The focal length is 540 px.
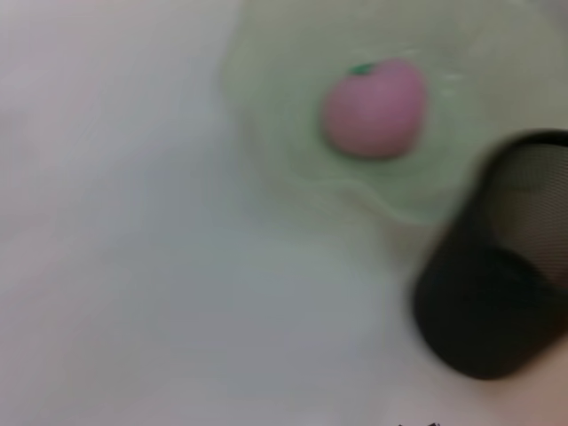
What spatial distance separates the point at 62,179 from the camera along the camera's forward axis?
1.138 ft

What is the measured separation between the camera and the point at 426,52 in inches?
15.74

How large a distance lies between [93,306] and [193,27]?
24.3cm

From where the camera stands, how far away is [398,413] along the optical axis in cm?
27.8

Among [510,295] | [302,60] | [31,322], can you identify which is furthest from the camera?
[302,60]

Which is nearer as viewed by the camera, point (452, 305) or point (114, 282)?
point (452, 305)

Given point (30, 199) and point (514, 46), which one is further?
point (514, 46)

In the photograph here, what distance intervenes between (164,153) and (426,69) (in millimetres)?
198

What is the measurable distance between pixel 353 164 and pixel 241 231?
0.286 ft

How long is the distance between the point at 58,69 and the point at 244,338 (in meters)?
0.25

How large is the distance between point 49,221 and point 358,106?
200mm

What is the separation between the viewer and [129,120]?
377mm

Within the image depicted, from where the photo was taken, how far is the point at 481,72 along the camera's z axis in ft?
1.30

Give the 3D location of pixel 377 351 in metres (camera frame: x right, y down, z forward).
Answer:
(0.048, 0.075, 0.294)

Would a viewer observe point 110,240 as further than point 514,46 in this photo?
No

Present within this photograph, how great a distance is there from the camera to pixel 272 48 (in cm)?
39.7

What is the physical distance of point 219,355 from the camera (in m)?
0.29

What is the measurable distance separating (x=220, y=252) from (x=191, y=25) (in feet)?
0.69

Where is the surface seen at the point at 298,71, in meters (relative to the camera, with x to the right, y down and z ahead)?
(0.006, -0.103, 0.388)

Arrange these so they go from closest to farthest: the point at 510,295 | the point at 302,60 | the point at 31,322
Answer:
the point at 510,295 → the point at 31,322 → the point at 302,60

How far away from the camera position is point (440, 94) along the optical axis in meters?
0.39

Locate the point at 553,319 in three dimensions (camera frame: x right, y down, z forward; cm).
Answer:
(10.4, 4.2, 21.4)

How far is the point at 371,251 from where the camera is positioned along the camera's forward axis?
32.8cm
